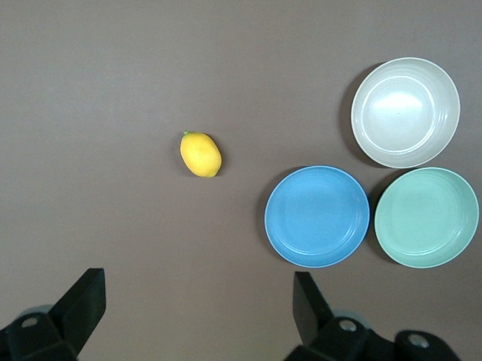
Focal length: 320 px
Give me the fingertip distance to the yellow lemon. Reply in plain English. Answer: The yellow lemon is 0.391 m away.
